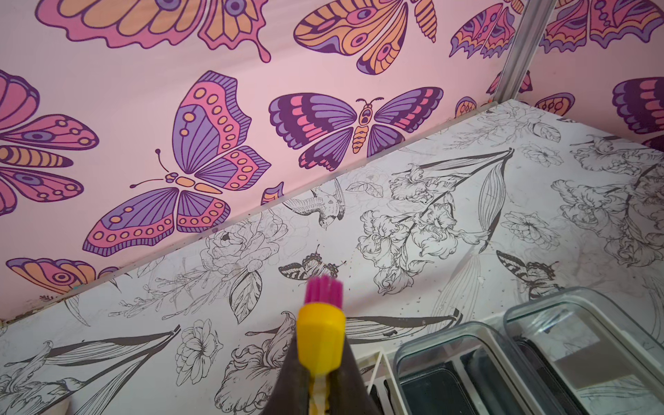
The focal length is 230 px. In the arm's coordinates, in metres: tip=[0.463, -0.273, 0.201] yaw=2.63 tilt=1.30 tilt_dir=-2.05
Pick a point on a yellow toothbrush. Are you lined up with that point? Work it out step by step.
Yellow toothbrush: at (320, 334)
Where the gripper would land if it went straight down: (321, 335)
Gap right in the picture ≈ 0.003 m
Gap up in the picture ≈ -0.010 m
Picture right, in the arm's axes = (cos(yaw), sin(yaw)) = (cos(2.63), sin(2.63)) = (-0.872, 0.490)
Picture up, in the arm's axes = (-sin(yaw), cos(yaw)) = (-0.490, -0.872)
Move = gap right × picture right + gap up × picture up = 0.003 × (-0.872, 0.490) + (-0.010) × (-0.490, -0.872) = (0.002, 0.010) m
Target = tip + move = (0.463, -0.273) + (0.002, 0.010) = (0.465, -0.263) m
Distance to move = √(0.002² + 0.010²) = 0.010 m
Lined up (within 0.02 m)? 0.010 < 0.02, so yes
